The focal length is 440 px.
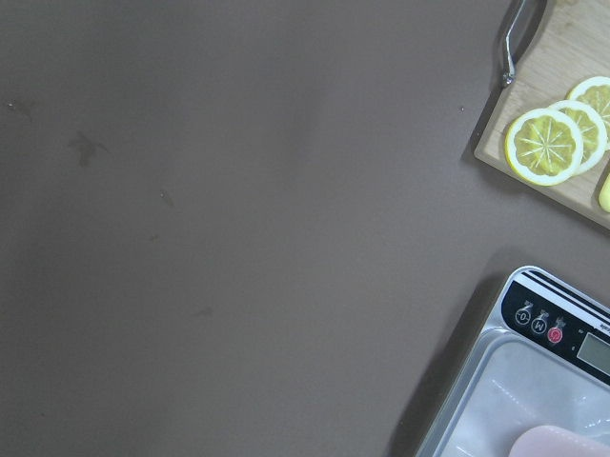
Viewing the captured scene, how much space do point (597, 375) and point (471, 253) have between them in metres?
0.13

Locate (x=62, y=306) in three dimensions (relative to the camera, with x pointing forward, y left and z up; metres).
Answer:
(0.318, 0.175, -0.054)

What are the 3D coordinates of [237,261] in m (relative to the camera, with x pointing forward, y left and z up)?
(0.331, 0.051, -0.023)

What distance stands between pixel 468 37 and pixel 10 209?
1.217ft

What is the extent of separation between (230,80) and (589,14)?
0.954ft

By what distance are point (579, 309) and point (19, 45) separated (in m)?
0.46

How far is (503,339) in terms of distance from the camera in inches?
12.33

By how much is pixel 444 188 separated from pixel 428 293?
0.08 meters

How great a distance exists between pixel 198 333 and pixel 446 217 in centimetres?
20.9

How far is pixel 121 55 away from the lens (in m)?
0.33

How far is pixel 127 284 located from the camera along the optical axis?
0.32 meters

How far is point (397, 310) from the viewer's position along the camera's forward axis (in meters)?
0.34

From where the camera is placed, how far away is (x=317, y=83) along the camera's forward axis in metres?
0.34

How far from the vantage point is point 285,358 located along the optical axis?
0.33m

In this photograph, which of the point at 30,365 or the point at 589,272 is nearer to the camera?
the point at 30,365

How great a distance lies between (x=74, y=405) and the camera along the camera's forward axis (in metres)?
0.32

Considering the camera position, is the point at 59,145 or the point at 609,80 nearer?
the point at 59,145

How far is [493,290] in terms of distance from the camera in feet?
1.15

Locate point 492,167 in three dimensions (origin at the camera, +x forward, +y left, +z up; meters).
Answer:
(0.352, -0.148, 0.051)

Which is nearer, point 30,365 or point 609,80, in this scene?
point 30,365

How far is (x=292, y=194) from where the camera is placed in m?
0.34
